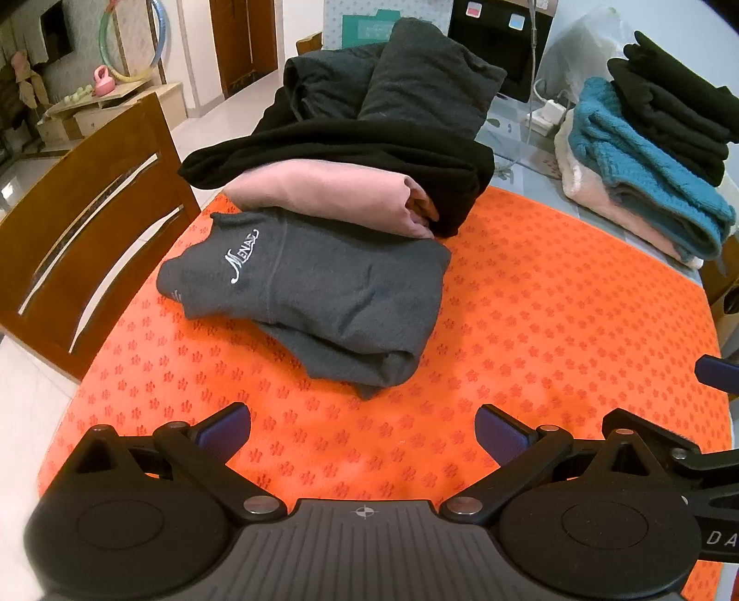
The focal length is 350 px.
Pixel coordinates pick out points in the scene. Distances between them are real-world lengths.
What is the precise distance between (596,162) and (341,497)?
1.754 feet

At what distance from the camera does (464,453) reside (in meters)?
0.26

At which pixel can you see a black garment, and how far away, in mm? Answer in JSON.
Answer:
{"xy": [350, 153], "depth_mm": 275}

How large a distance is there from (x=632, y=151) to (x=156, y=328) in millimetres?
644

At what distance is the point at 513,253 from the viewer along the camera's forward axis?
377 mm

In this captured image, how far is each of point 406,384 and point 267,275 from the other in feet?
0.47

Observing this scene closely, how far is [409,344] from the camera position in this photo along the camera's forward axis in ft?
0.78

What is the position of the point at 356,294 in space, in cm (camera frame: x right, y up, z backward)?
(-0.7, 2.1, -25.9)

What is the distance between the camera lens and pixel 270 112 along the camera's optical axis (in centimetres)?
42.0

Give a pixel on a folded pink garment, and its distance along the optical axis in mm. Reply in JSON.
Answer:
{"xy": [333, 194], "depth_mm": 261}

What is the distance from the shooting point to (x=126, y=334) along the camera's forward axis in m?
0.29

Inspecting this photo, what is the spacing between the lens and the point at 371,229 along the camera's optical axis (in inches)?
12.11

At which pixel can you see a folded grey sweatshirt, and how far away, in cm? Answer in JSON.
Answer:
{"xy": [314, 296], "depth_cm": 24.6}

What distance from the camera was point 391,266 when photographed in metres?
0.29

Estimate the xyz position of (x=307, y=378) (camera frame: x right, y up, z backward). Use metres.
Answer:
(-0.048, -0.047, -0.283)

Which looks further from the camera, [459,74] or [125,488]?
[459,74]

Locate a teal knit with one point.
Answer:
[647,162]

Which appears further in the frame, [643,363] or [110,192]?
[110,192]

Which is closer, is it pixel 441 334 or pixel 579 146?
pixel 441 334

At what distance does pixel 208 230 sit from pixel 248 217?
9.2cm

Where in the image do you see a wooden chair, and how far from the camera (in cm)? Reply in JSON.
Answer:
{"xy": [87, 217], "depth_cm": 38.5}

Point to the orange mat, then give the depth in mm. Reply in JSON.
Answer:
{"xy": [530, 333], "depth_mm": 320}

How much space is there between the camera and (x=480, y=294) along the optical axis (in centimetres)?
34.1
